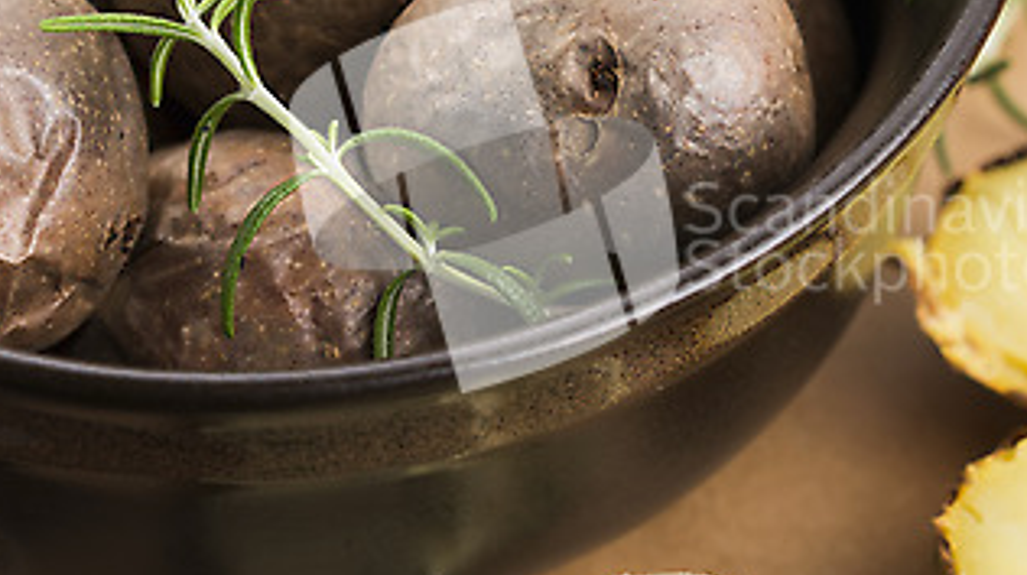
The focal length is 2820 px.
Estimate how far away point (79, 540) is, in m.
0.35
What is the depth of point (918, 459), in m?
0.42
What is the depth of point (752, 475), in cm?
41.3
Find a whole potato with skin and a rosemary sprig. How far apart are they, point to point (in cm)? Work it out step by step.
Whole potato with skin: pixel (615, 60), depth ≈ 34.1 cm
Rosemary sprig: pixel (310, 144), depth ≈ 32.9 cm
Gap across the image ≈ 3.7 cm
Depth gap = 34.1 − 32.9 = 1.2 cm
Total distance = √(gap across the image² + depth gap²) = √(3.7² + 1.2²) = 3.9 cm
